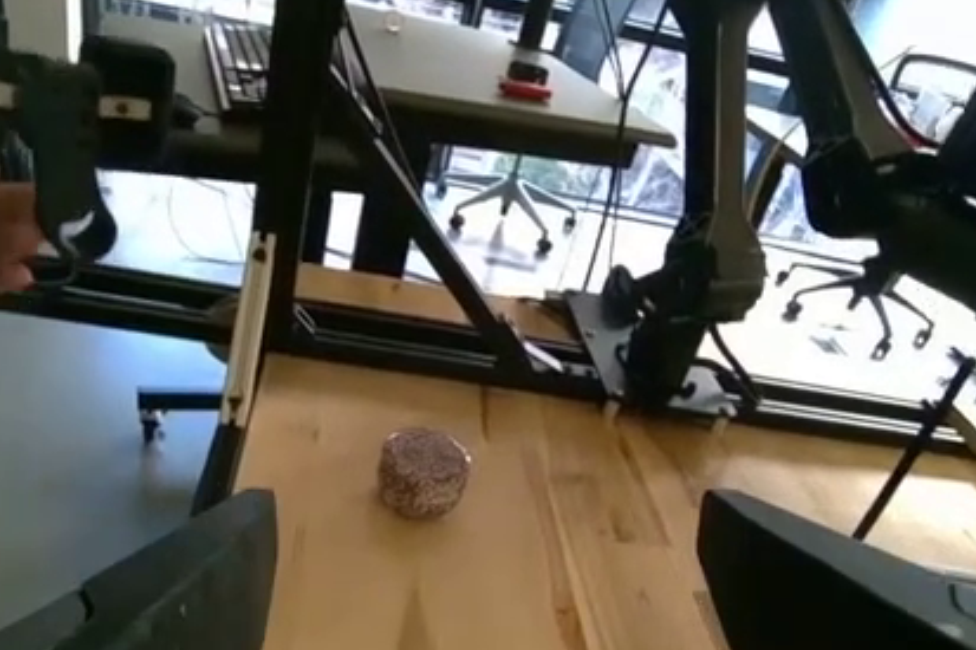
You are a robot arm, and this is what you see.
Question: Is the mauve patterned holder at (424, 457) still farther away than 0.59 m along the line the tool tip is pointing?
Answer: no

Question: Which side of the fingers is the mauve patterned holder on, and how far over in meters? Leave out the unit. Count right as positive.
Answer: -0.016

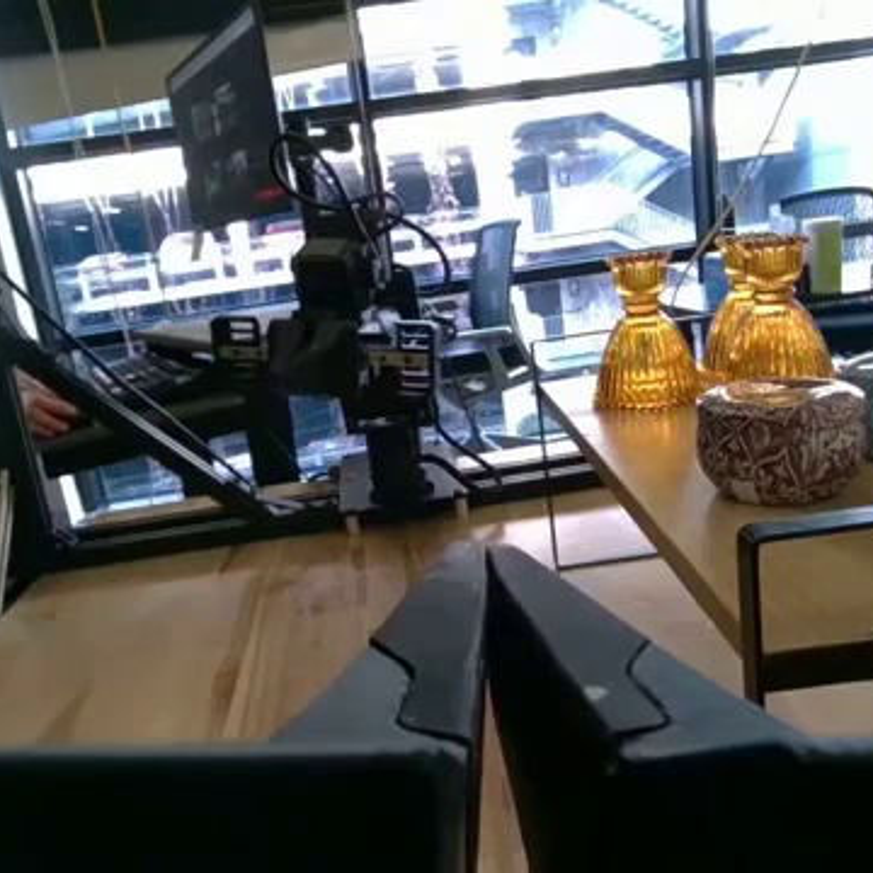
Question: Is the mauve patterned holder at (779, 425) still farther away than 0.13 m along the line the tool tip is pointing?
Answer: yes

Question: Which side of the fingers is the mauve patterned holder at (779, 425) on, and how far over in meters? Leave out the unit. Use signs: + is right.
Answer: 0.122

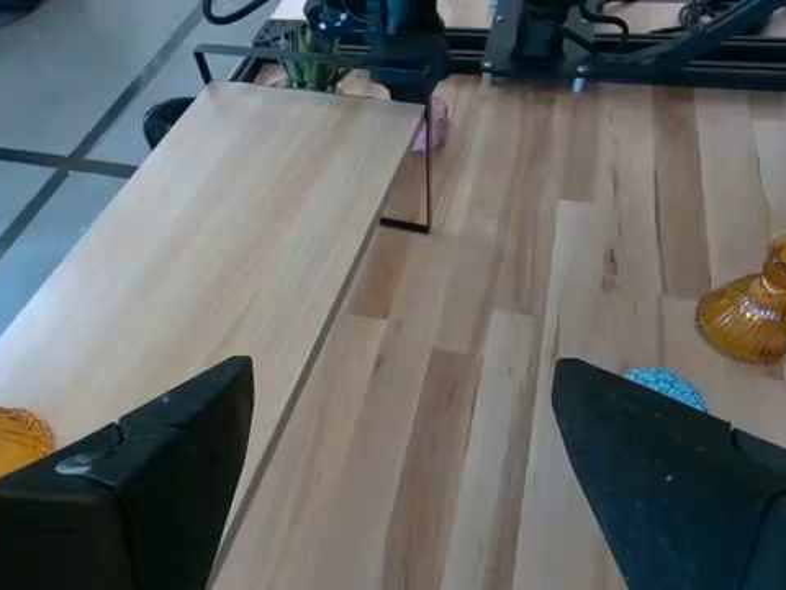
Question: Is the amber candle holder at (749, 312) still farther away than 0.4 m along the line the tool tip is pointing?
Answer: no

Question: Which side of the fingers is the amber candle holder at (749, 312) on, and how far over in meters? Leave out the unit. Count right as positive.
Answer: 0.291

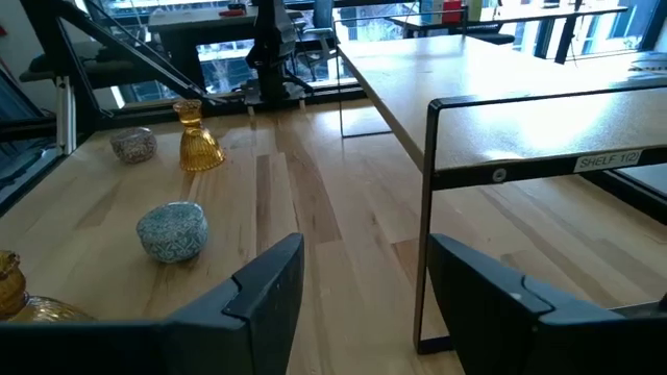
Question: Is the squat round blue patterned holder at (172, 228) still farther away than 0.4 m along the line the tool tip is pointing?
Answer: no

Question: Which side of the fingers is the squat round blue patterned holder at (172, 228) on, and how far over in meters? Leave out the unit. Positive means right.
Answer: -0.171

